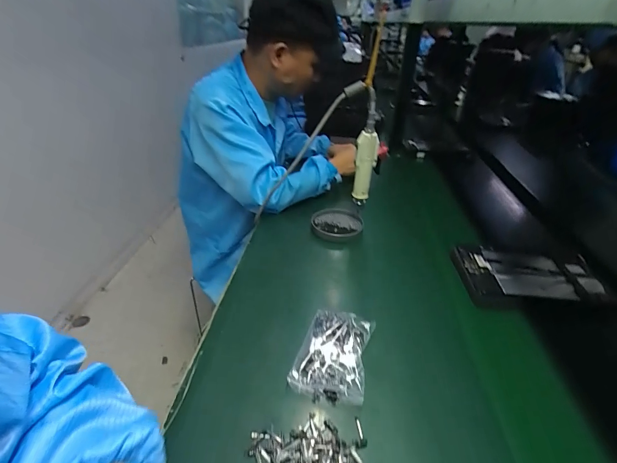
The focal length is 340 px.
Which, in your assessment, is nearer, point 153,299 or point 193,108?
point 193,108

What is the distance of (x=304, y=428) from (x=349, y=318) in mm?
171

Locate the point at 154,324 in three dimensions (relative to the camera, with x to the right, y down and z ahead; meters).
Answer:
(-0.724, 0.437, 1.573)

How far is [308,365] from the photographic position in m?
0.447

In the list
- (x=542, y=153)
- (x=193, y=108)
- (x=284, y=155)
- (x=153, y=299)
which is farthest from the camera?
(x=153, y=299)

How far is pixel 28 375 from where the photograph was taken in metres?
0.276

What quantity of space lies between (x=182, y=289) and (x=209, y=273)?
744mm

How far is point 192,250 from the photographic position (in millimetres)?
1010

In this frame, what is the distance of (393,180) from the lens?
1227 mm

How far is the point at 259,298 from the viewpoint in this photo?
1.899 feet

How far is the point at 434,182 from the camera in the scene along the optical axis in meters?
1.266

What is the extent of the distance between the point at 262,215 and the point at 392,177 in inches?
24.44

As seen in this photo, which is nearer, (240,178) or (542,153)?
(240,178)

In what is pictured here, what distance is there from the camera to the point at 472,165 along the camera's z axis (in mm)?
1247

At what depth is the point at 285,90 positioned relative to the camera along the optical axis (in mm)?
828

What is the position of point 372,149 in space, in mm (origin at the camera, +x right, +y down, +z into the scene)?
(127, -164, 669)

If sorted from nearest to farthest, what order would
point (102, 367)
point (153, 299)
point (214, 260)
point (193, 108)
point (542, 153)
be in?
point (102, 367)
point (193, 108)
point (214, 260)
point (542, 153)
point (153, 299)

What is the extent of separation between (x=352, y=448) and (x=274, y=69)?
29.01 inches

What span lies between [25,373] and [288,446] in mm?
256

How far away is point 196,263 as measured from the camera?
3.326ft

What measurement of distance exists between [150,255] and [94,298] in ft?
1.018

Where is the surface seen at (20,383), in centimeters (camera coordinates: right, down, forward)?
(-22.6, 12.0, 26.4)

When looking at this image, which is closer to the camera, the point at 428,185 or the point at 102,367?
the point at 102,367
